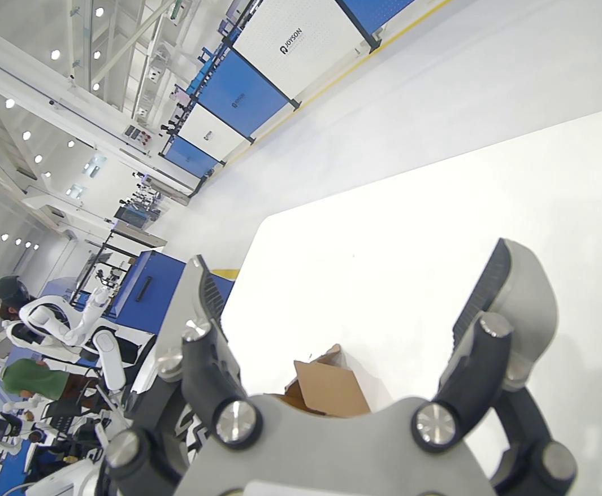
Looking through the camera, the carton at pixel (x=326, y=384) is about 368 mm away.
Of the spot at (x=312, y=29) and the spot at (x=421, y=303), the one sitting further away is the spot at (x=312, y=29).
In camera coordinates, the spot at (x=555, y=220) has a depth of 286 mm.
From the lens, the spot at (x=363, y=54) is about 2942 mm away.
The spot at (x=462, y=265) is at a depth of 354 mm.
